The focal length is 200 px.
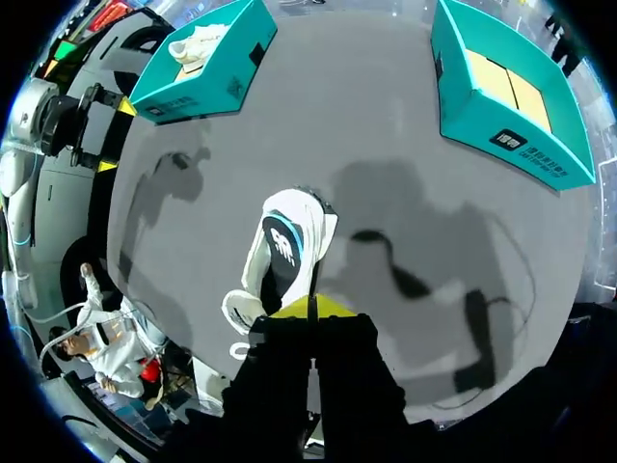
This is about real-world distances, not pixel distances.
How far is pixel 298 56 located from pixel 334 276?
18.11 inches

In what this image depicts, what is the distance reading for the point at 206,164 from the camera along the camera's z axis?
1.260 ft

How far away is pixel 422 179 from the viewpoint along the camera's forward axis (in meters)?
0.287

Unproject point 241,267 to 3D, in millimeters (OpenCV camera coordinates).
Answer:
(-132, 84, 354)

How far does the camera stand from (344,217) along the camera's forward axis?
0.315 metres

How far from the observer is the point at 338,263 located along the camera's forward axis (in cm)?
31.5

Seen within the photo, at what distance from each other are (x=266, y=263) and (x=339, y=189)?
16.0 centimetres

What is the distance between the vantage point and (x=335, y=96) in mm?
323

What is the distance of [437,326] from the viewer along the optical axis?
0.892ft

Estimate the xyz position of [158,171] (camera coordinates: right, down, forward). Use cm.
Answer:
(-42.2, -13.9, 43.0)

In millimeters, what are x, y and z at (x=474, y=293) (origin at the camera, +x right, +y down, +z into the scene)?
(282, 125, 257)

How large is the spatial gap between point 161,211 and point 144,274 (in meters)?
0.213

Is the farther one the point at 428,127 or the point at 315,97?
the point at 315,97

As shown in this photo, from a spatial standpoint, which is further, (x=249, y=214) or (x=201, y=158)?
(x=201, y=158)

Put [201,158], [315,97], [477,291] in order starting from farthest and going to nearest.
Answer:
[201,158] → [315,97] → [477,291]

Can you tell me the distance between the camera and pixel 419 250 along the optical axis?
28.6 centimetres

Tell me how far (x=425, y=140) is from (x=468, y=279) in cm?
24.6

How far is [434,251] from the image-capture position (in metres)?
0.280

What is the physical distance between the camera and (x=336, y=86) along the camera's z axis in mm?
323

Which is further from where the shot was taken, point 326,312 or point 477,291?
point 477,291

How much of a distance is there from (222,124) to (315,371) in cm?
54.3

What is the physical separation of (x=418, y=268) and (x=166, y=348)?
1.732 metres

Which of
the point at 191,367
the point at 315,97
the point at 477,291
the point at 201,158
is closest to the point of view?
the point at 477,291
